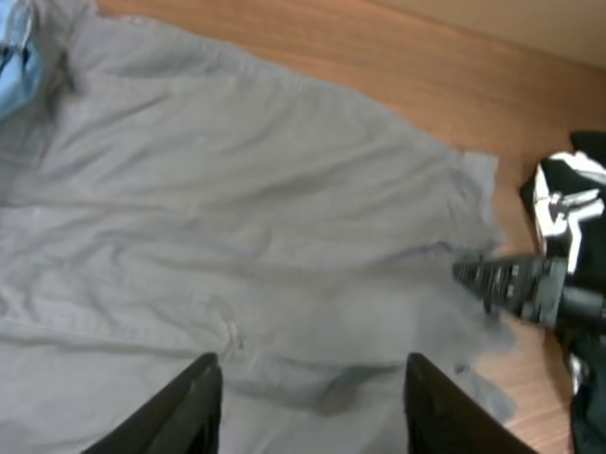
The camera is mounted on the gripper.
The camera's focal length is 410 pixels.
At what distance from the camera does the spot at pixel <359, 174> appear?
The camera is separated from the spot at pixel <359, 174> by 16.2in.
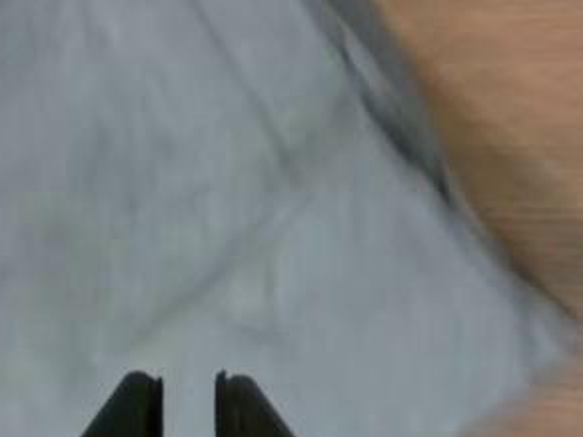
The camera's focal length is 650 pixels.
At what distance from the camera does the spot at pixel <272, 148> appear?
The camera is separated from the spot at pixel <272, 148> by 8.6in.
